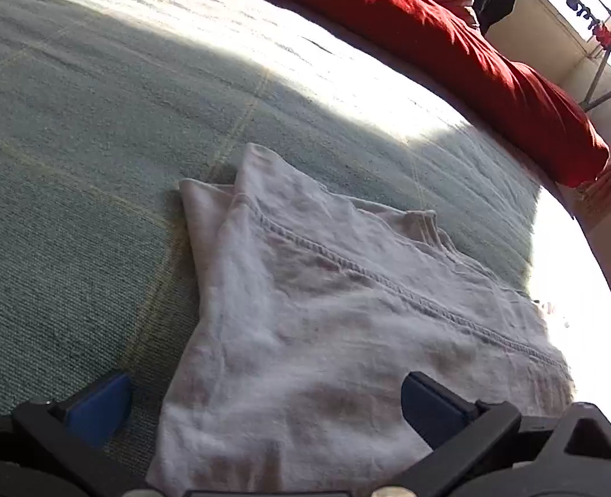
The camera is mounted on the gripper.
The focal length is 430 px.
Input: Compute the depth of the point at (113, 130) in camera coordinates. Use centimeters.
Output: 21.3 centimeters
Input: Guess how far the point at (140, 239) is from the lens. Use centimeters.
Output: 17.8 centimeters
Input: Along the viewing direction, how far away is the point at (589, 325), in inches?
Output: 17.8 inches
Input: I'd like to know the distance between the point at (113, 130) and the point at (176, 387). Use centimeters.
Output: 15.2 centimeters
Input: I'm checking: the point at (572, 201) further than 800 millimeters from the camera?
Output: yep
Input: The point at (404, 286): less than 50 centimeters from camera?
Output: yep
